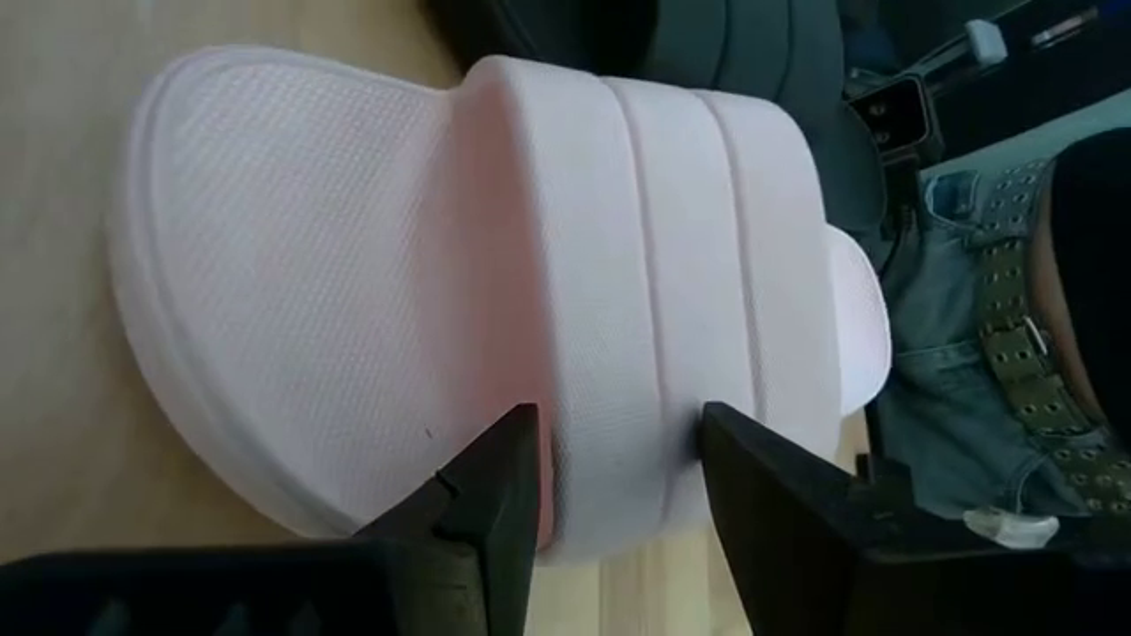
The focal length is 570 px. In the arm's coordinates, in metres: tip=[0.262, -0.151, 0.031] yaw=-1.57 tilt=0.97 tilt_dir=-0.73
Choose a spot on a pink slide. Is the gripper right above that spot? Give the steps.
Pink slide: at (414, 257)
Spot straight below the gripper: (623, 422)
Offset right in the image: about -0.036 m
Offset up in the image: about 0.030 m
Image right, in the arm's axes = (cos(yaw), sin(yaw)) = (cos(-1.57), sin(-1.57)) = (0.001, -1.000)
Image up, in the arm's axes = (-sin(yaw), cos(yaw)) = (1.000, 0.001)
Move = offset right * image right + offset up * image up = -0.036 * (0.001, -1.000) + 0.030 * (1.000, 0.001) = (0.030, 0.036) m
Target = tip + move = (0.262, -0.151) + (0.030, 0.036) = (0.292, -0.115) m
Distance to move = sqrt(0.030^2 + 0.036^2) = 0.047 m
Lined up (within 0.02 m)? 0.047 >= 0.02, so no
